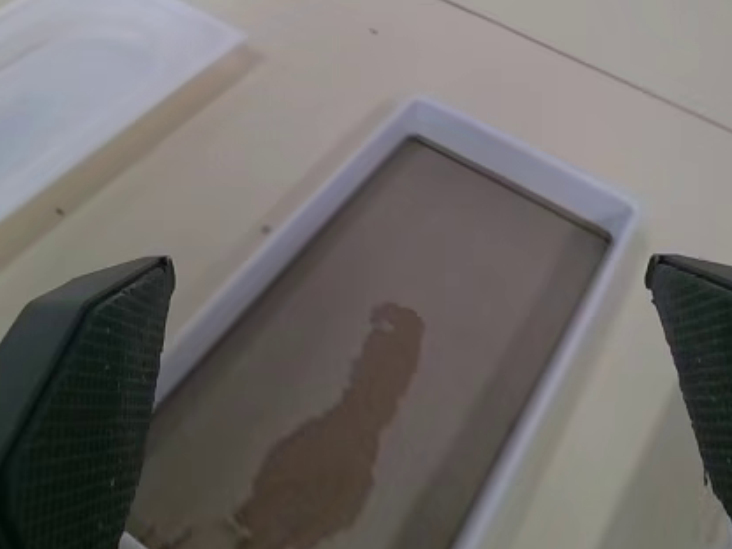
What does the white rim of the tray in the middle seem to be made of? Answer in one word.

Plastic

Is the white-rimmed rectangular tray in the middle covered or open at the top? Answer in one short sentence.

It is open at the top.

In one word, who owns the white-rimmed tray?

Unknown

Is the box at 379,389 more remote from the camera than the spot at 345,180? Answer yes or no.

no

